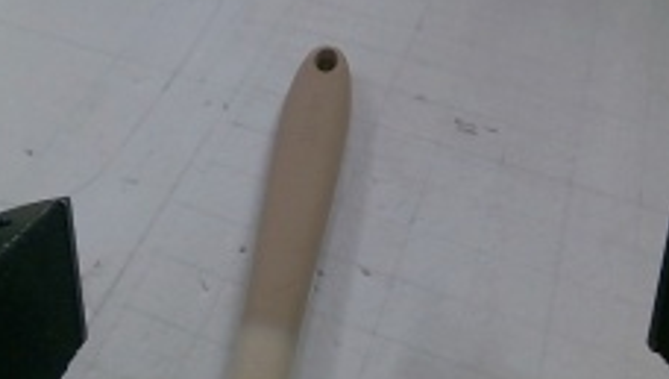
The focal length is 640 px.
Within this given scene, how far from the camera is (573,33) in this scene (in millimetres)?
278

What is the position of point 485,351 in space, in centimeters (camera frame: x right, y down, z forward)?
(4.4, 4.7, 18.6)

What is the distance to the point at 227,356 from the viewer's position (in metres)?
0.18

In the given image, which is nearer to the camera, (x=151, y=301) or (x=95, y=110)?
(x=151, y=301)

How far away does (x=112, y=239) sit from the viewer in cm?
19.9

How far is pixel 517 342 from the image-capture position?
0.620 feet

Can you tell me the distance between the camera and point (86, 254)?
0.20 metres

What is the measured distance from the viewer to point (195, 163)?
8.66 inches

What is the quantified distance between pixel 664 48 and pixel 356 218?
163mm

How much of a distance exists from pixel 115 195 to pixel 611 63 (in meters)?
0.20

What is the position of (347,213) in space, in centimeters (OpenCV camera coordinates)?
(0.4, 0.8, 21.3)

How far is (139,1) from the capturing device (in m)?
0.27

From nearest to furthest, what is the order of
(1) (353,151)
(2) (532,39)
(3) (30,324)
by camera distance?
(3) (30,324) < (1) (353,151) < (2) (532,39)

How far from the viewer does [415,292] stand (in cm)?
19.7

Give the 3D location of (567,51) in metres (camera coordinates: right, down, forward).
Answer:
(0.097, -0.057, 0.270)

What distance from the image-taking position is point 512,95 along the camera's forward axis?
0.25 meters

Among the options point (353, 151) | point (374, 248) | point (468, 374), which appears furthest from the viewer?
point (353, 151)

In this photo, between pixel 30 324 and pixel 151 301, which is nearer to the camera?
pixel 30 324

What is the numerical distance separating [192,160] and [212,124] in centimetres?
1.7

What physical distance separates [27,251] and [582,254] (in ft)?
0.58

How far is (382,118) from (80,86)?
115mm

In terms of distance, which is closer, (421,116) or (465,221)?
(465,221)

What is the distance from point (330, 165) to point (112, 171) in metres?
0.07
